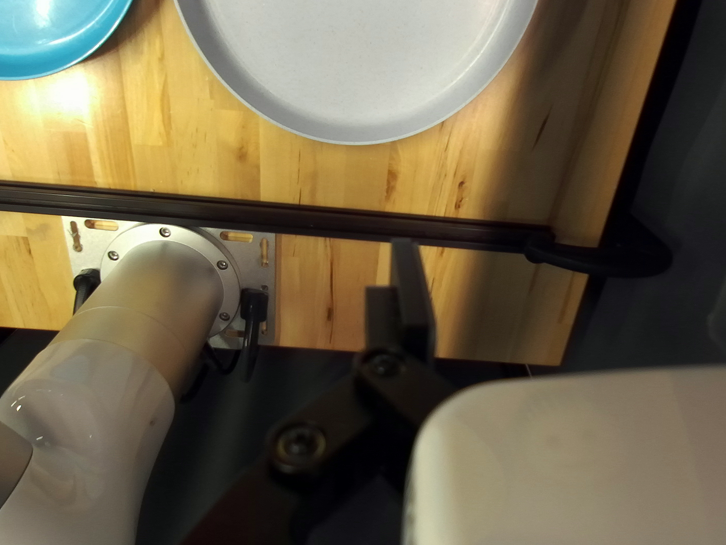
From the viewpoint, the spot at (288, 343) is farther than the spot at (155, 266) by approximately 4.6 inches.
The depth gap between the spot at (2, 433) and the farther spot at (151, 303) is 5.3 inches.
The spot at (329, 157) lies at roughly 17.2 inches from the camera.
